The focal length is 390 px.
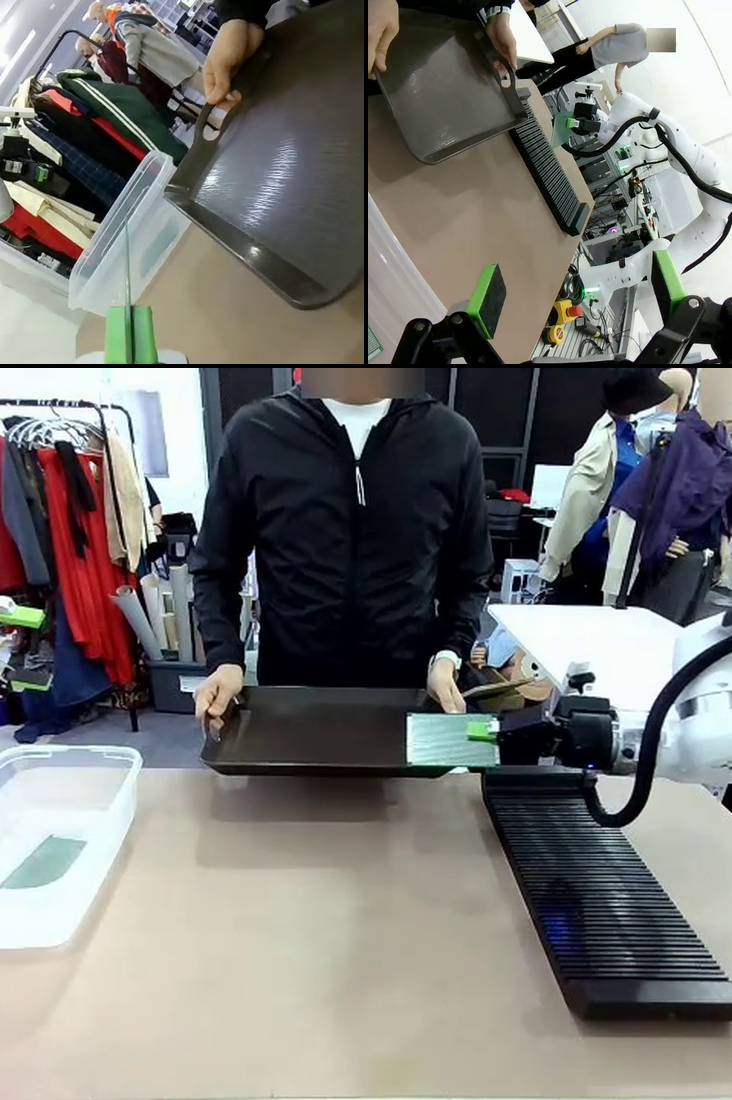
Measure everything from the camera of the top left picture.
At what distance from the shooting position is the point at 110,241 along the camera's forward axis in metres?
0.804

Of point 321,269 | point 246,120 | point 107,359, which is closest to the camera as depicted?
point 107,359

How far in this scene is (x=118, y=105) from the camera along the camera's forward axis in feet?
5.720

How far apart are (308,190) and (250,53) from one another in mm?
278

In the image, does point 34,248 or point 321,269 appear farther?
point 34,248

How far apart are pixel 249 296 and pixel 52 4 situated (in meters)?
5.701

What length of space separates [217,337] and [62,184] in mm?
1550

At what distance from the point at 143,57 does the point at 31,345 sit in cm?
234.1

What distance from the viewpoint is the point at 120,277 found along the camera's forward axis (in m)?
0.650

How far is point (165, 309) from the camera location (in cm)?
57.2

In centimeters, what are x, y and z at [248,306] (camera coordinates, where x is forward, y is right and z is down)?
(41.3, 7.5, 13.5)

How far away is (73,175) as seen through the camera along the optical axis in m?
1.832

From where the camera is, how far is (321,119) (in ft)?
1.093

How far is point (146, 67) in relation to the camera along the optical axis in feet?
10.549

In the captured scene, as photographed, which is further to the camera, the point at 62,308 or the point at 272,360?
the point at 62,308

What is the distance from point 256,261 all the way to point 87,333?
25.83 inches

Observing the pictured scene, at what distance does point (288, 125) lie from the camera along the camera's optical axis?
1.284ft

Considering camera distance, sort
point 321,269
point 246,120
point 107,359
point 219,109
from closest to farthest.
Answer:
point 107,359 → point 321,269 → point 246,120 → point 219,109

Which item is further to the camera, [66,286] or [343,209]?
[66,286]

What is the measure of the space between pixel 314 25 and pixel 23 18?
491.5 centimetres

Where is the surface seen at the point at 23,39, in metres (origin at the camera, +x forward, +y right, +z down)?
(4.918, -2.149, -2.057)

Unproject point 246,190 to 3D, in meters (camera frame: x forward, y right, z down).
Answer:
(0.411, 0.069, 0.008)

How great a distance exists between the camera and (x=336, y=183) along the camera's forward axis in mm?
273
